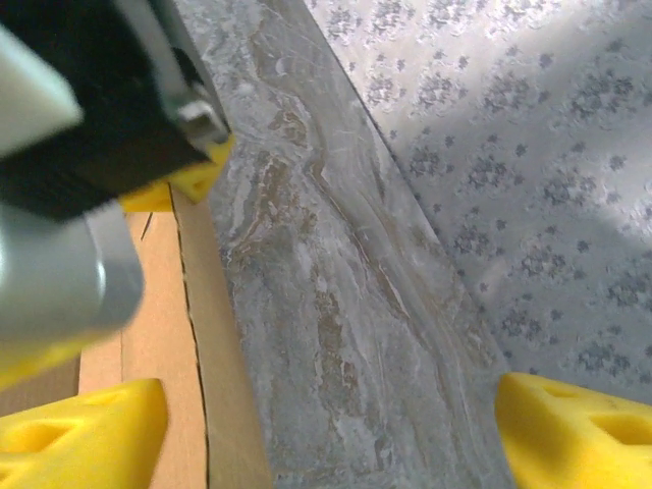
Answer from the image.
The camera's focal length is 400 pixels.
From the viewpoint of this photo, the spot at pixel x=586, y=336 is 42 centimeters away.
Between the spot at pixel x=607, y=127 and the spot at pixel x=326, y=107, the one that lies farther from the camera is the spot at pixel x=326, y=107.
Weighing the spot at pixel x=252, y=260 against the spot at pixel x=247, y=105 for camera distance, the nearer is the spot at pixel x=252, y=260.
Relative to the camera, the spot at pixel x=331, y=194 sits at a depth of 46 centimeters.
Measured from the camera, the spot at pixel x=552, y=387 is 8 centimeters away.
Between the spot at pixel x=331, y=194 and the spot at pixel x=326, y=107, the distance is 13 centimeters.
